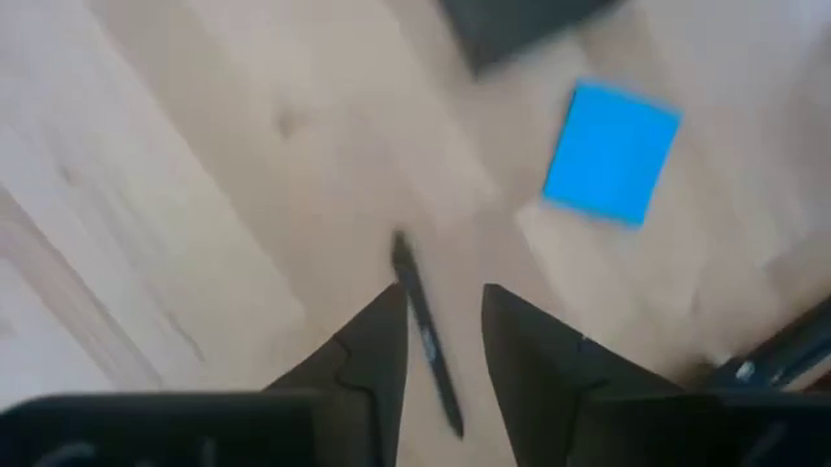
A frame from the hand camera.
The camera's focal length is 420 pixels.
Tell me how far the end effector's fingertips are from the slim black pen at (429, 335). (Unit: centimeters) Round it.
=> The slim black pen at (429, 335) is 16 cm away.
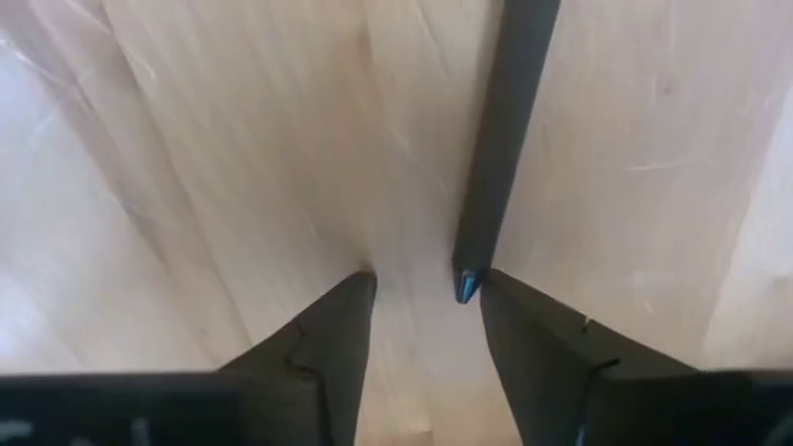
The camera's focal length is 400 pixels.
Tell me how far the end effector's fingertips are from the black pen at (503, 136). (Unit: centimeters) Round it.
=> The black pen at (503, 136) is 5 cm away.
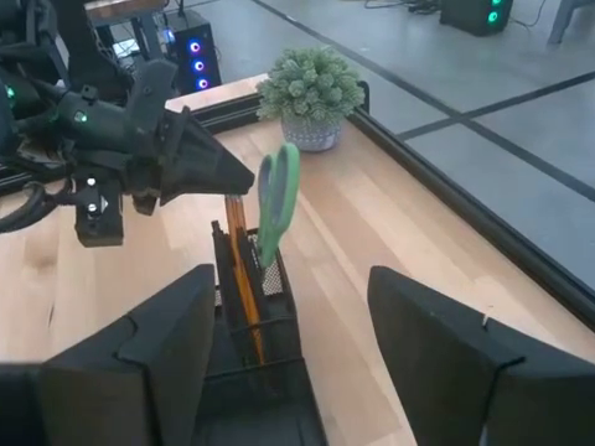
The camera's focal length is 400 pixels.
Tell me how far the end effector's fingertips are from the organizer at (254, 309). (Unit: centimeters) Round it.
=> The organizer at (254, 309) is 24 cm away.
